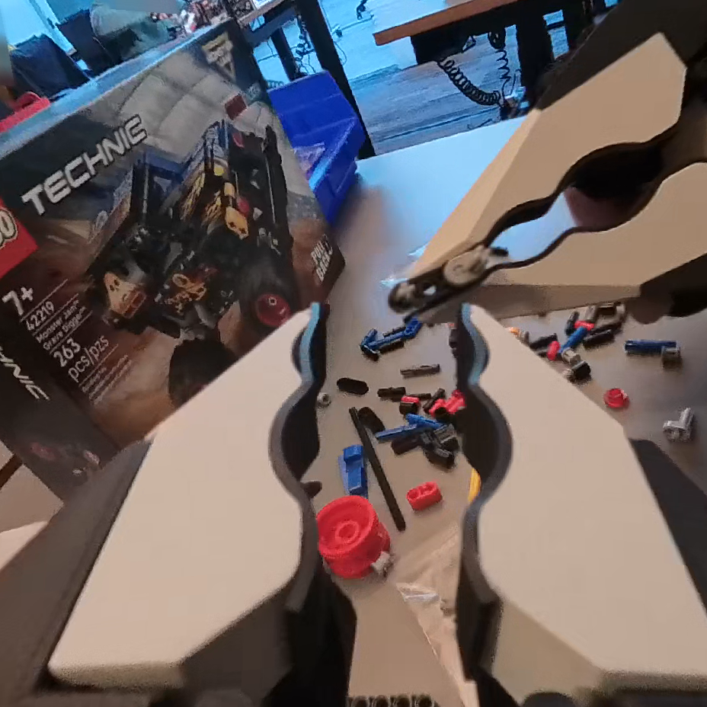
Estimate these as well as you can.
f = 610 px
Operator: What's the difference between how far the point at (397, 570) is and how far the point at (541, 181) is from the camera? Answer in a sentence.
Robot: Compared with the point at (541, 181), the point at (397, 570) is farther from the lens by 8.5 centimeters.
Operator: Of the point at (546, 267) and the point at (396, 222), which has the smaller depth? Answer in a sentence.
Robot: In this photo, of the point at (546, 267) and the point at (396, 222), the one closer to the camera is the point at (546, 267).
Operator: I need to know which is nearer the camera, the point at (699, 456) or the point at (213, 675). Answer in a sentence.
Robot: In the comparison between the point at (699, 456) and the point at (213, 675), the closer to the camera is the point at (213, 675).
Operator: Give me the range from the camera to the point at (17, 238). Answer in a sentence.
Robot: From the lens, the point at (17, 238) is about 27.0 centimeters away.
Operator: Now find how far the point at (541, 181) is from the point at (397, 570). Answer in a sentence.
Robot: As the crow flies, the point at (397, 570) to the point at (541, 181) is 17.1 centimeters.
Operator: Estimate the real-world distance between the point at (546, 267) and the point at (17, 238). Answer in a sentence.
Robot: The straight-line distance between the point at (546, 267) and the point at (17, 238) is 22.0 centimeters.
